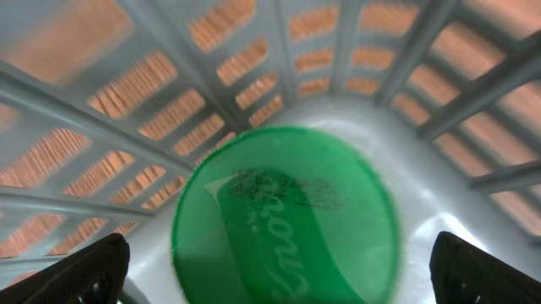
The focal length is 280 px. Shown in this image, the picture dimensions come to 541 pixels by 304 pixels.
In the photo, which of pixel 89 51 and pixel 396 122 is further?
pixel 396 122

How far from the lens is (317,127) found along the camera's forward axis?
0.17 metres

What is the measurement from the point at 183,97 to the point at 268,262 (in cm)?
6.5

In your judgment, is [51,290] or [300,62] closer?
[51,290]

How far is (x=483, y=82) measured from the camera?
0.307 feet

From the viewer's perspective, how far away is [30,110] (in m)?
0.07

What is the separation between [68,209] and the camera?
0.11 metres

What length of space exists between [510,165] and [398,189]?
5.4 cm

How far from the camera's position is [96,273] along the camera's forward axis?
0.08 m

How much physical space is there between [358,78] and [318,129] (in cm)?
3.9

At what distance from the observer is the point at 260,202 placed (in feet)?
0.26

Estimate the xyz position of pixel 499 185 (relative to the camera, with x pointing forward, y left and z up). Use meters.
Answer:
(0.121, -0.101, -0.014)

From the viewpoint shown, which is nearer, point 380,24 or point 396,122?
point 380,24

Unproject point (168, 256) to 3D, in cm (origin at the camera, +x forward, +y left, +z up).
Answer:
(16.6, 6.3, -6.3)

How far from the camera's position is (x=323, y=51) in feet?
0.39

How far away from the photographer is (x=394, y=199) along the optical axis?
0.508 ft

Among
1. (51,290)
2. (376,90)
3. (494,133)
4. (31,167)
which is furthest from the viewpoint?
(376,90)

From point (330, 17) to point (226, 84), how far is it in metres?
0.05

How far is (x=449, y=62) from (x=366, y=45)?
0.03 metres

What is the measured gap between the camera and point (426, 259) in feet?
0.48

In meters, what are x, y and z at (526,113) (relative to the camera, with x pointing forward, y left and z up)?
(0.089, -0.083, 0.013)

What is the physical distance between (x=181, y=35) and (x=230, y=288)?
0.243 ft

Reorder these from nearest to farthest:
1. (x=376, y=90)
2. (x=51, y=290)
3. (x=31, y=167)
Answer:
1. (x=51, y=290)
2. (x=31, y=167)
3. (x=376, y=90)
